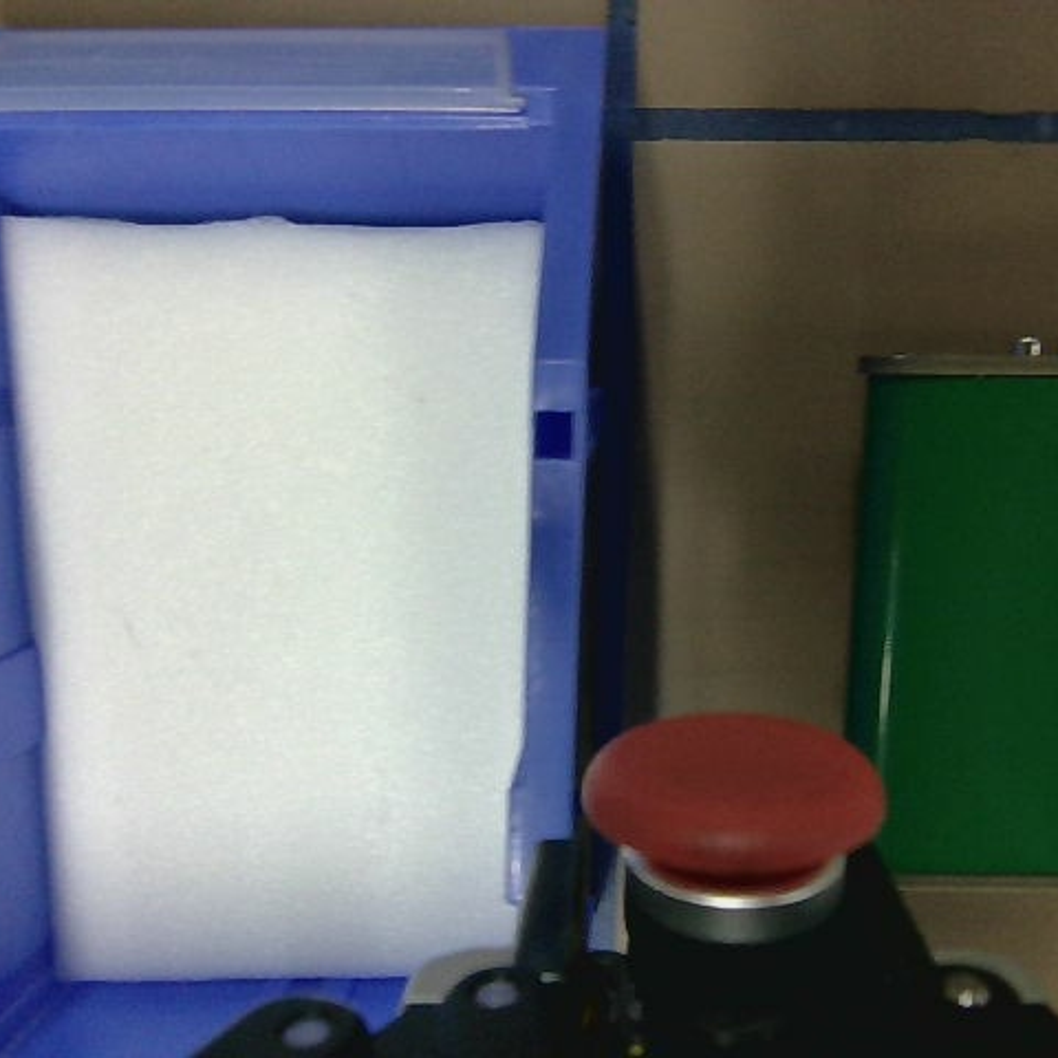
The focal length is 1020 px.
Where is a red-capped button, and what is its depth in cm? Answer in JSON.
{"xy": [730, 799], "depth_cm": 13.7}
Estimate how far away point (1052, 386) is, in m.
0.290
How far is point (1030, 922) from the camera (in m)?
0.396
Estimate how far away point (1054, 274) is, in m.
0.352
